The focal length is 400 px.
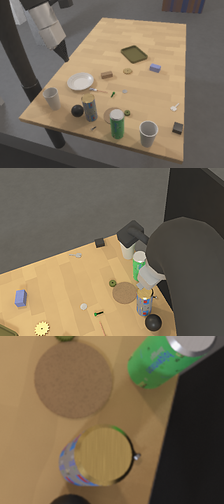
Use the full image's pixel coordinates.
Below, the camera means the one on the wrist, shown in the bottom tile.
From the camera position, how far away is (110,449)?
33.5 centimetres

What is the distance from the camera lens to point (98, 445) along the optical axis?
1.094 feet

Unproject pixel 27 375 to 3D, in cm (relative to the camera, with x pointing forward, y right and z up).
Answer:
(46.4, -9.9, 5.3)

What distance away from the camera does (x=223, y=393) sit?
89.1 centimetres

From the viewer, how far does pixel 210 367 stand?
1.01 m

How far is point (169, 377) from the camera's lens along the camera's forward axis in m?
0.45

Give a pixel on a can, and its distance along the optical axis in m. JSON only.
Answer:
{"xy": [98, 457], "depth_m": 0.332}

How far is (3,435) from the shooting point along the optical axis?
44.6 centimetres

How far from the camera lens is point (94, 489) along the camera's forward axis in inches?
18.15

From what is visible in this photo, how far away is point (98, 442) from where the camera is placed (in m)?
0.33

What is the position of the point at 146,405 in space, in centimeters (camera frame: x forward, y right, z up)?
(49.3, 4.3, 1.7)

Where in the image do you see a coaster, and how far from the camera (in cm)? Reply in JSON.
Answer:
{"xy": [73, 379], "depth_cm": 47.2}
